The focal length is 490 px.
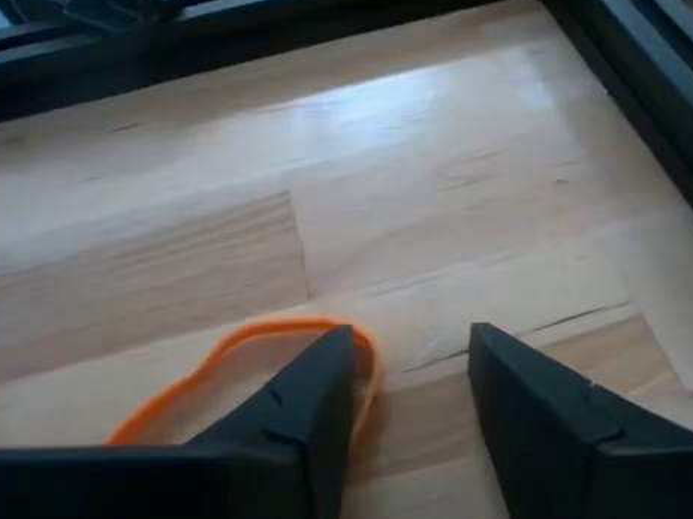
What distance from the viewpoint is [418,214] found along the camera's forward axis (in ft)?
0.40

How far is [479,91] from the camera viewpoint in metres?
0.14

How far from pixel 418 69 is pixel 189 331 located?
0.10 m

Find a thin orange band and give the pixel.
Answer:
(249, 370)

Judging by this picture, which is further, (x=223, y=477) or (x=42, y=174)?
(x=42, y=174)

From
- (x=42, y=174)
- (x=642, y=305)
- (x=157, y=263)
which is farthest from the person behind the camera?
(x=42, y=174)

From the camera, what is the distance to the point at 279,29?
0.16 meters

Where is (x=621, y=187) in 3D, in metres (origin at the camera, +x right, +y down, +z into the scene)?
(0.069, -0.018, 0.117)

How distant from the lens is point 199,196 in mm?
136

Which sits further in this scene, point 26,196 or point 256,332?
point 26,196

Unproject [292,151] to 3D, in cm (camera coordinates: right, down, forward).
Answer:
(-1.5, -3.0, 13.8)

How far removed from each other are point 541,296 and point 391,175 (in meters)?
0.05

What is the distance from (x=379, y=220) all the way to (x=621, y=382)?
0.212 feet

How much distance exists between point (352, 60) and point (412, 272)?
3.08 inches

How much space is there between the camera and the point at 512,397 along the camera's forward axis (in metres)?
0.08

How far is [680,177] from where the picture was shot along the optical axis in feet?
0.37

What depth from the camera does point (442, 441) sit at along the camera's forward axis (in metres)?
0.09

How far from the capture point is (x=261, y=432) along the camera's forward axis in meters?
0.06
